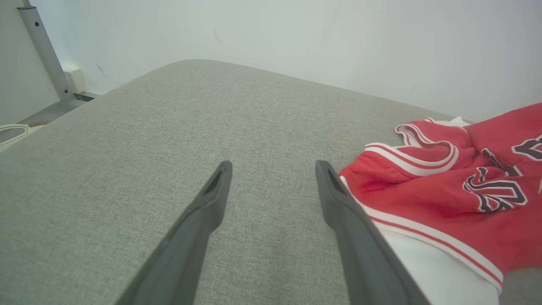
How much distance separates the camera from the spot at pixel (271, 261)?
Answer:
Approximately 15 centimeters.
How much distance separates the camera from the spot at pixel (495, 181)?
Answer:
Approximately 20 centimeters.
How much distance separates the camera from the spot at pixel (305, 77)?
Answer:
Approximately 61 centimeters.
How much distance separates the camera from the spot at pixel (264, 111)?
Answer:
Approximately 29 centimeters.
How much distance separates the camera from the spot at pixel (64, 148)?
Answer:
Approximately 21 centimeters.
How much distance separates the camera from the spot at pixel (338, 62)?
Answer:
Approximately 57 centimeters.
